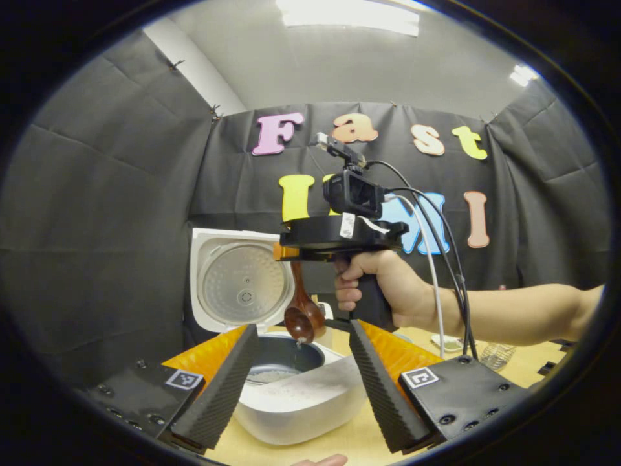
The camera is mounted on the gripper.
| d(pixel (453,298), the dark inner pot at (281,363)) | 43.7 cm |
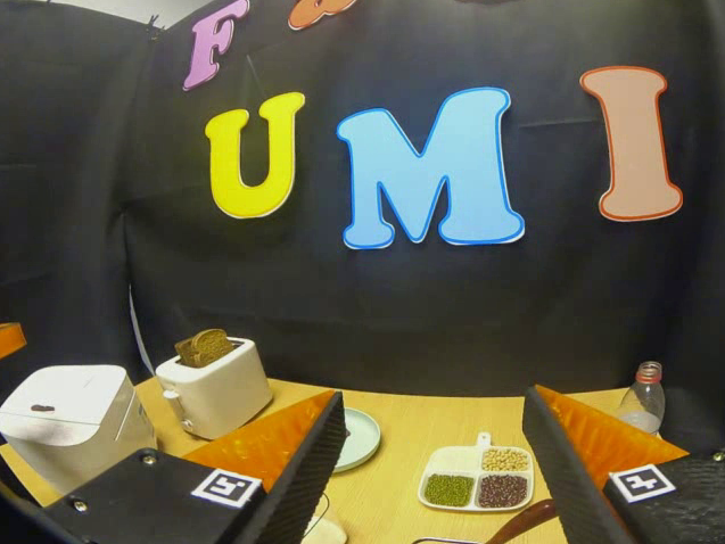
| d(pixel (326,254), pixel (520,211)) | 39.9 cm |
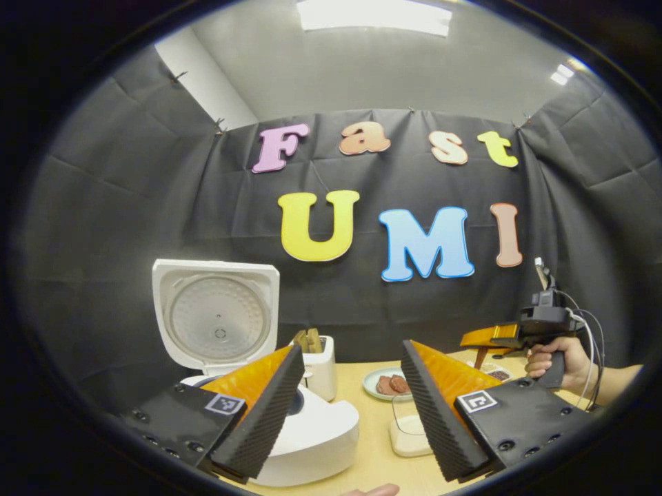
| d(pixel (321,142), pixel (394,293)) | 88.9 cm |
